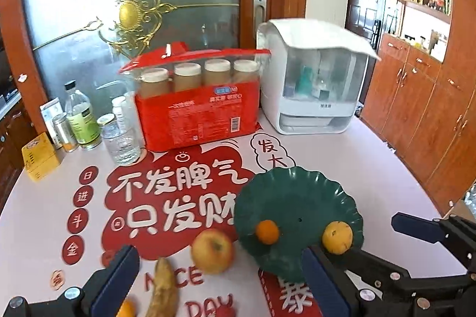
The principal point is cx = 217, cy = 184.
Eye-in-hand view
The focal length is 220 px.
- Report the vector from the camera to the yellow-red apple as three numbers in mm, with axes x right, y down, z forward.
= (-6, 87, 296)
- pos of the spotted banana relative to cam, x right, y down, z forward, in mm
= (-79, 158, 263)
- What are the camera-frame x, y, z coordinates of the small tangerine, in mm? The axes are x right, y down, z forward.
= (-127, 174, 263)
